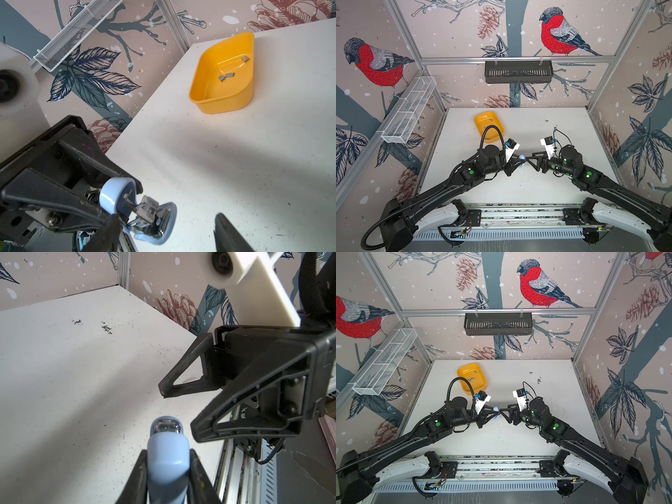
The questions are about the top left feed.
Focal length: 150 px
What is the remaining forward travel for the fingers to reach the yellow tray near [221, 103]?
Around 30.6 centimetres to go.

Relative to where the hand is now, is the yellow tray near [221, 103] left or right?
Right, that's it.

